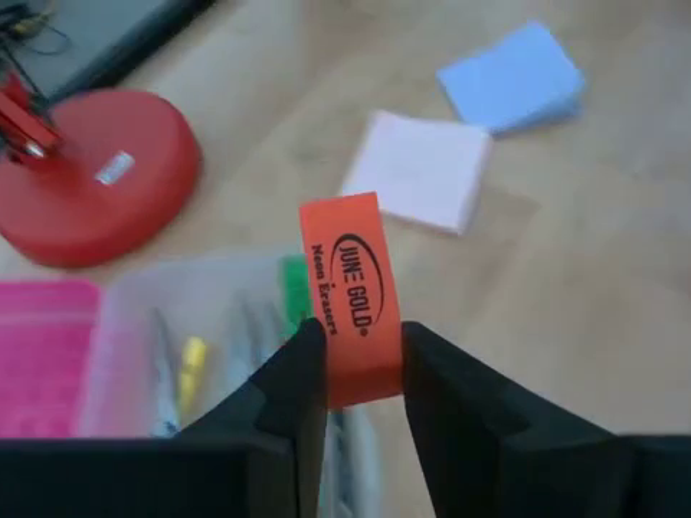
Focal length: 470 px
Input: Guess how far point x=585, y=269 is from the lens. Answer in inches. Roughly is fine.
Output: About 10 inches
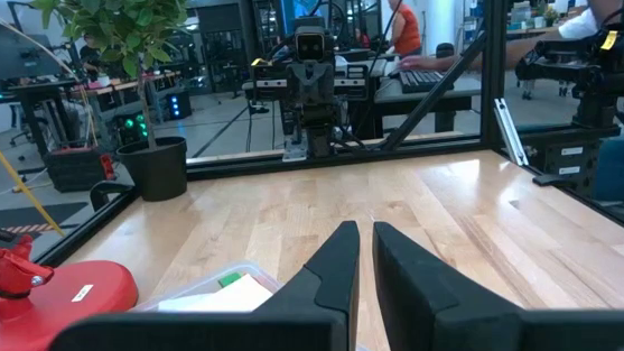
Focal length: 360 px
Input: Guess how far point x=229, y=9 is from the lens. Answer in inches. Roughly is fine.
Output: About 184 inches
